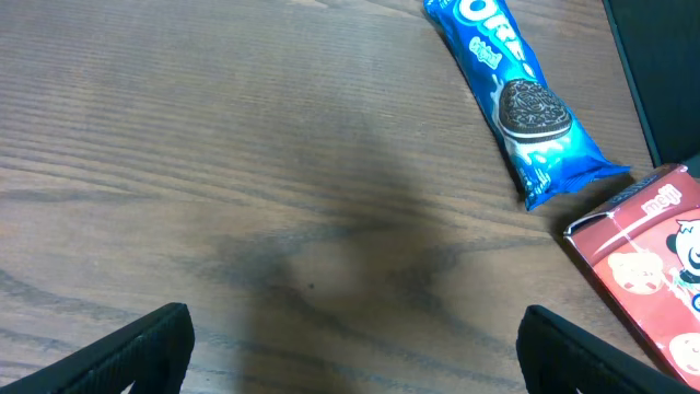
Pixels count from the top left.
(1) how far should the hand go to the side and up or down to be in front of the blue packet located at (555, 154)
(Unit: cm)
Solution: 11.4 centimeters right and 0.7 centimeters up.
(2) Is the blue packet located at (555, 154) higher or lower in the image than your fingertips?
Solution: Higher.
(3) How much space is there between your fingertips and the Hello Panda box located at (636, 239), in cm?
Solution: 16.4 centimeters.
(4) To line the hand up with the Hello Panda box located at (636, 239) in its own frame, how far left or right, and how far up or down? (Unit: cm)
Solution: 14.2 centimeters right and 2.4 centimeters down.
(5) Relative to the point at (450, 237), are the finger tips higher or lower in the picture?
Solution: Lower.
